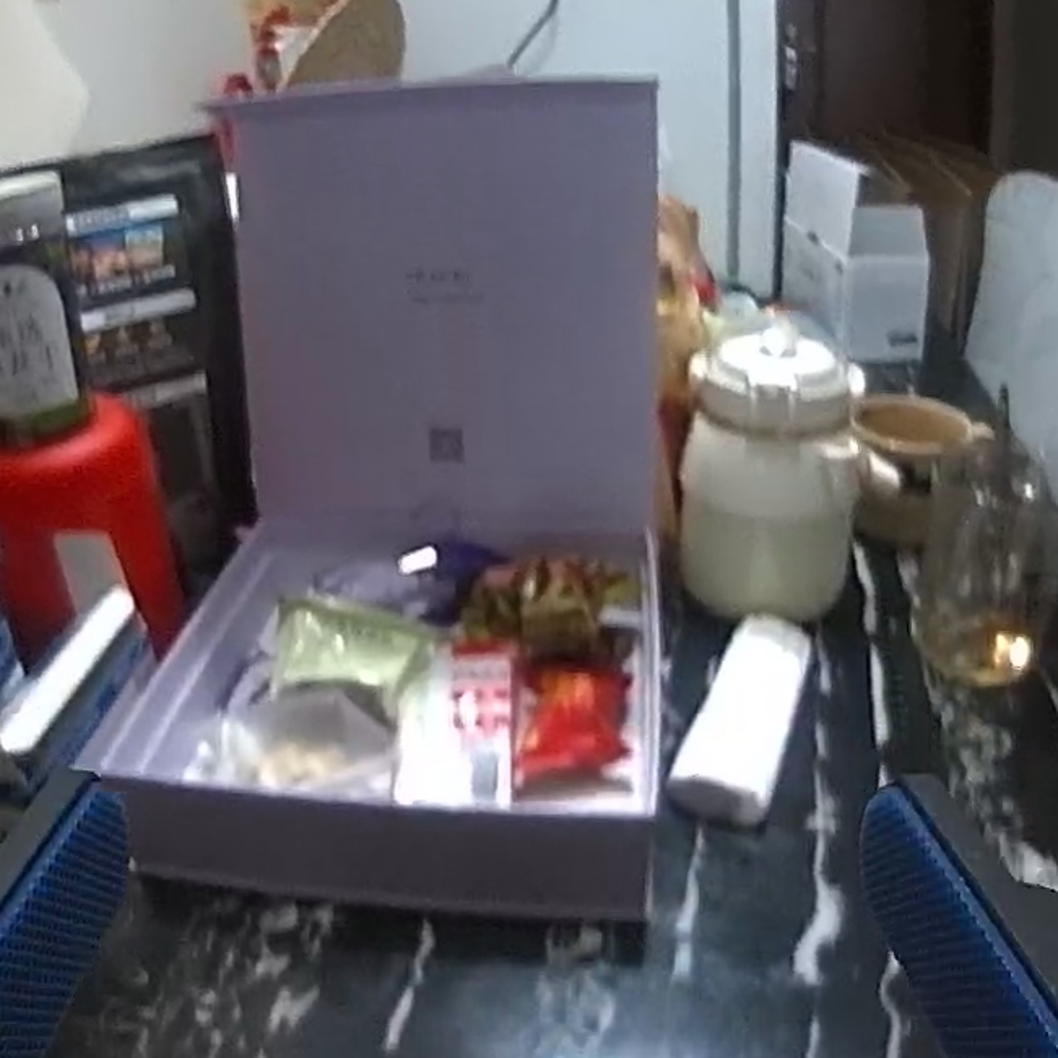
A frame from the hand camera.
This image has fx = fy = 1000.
Q1. Which border of the frame, left or right, lies furthest from the white jar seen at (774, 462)?
A1. Left

Q2. To push the white jar off the farther of the photo's left and right edges, which side of it do I poke, left or right?
A2. Right

